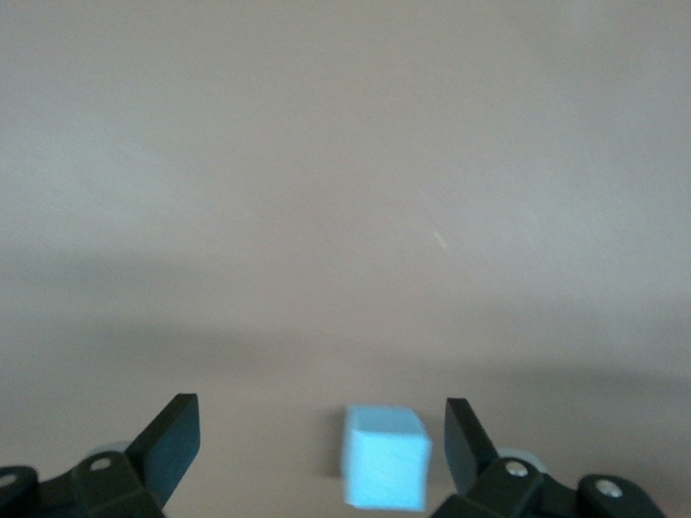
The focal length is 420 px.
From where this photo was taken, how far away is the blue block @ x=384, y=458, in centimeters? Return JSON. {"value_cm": 32.3}
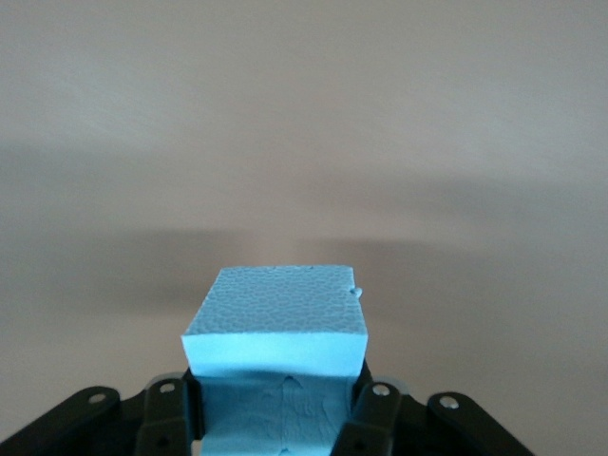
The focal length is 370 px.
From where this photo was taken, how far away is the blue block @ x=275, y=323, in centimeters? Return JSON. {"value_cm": 11.9}
